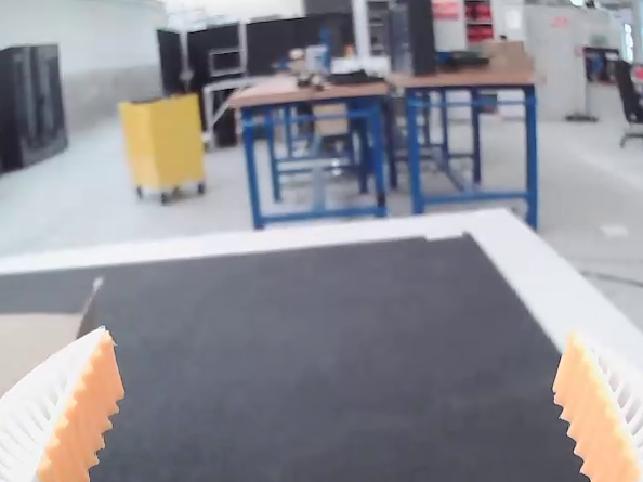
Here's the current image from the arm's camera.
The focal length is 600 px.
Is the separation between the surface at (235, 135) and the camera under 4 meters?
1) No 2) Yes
1
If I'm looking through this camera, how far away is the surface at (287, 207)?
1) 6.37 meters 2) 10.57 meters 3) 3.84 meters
3
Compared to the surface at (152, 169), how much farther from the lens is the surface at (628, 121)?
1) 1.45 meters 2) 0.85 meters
1
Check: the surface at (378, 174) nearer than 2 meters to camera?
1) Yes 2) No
2
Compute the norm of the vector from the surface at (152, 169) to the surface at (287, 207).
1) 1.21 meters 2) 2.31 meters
1
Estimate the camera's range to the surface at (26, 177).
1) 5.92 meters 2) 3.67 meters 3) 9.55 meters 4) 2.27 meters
1
